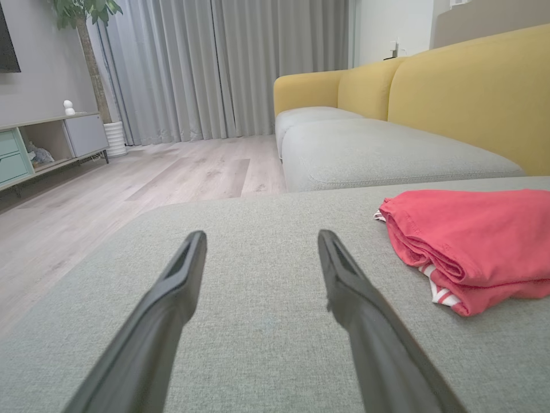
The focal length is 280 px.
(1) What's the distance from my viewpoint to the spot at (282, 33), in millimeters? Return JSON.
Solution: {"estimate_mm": 3392}
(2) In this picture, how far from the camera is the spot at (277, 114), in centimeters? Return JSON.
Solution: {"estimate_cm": 292}
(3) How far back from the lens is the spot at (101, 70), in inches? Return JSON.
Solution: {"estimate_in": 130}
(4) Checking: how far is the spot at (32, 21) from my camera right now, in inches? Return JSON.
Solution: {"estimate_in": 88}
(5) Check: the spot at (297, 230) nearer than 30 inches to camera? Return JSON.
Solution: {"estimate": true}
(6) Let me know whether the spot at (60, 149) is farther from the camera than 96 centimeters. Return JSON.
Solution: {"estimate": true}
